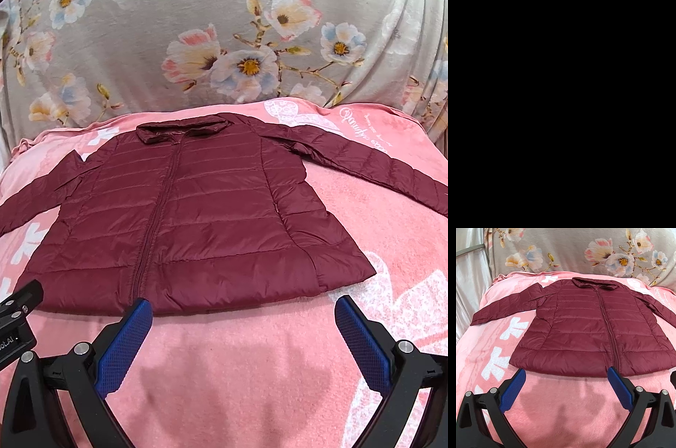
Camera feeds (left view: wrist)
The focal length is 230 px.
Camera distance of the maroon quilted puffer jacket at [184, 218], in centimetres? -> 31.1
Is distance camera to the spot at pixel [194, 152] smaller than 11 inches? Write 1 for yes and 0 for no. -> 0
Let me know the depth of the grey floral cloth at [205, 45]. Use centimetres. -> 49.7
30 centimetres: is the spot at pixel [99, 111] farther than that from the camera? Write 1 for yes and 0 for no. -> 1
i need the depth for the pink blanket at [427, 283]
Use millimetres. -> 211
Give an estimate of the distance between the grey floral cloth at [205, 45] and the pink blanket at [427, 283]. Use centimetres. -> 73.8
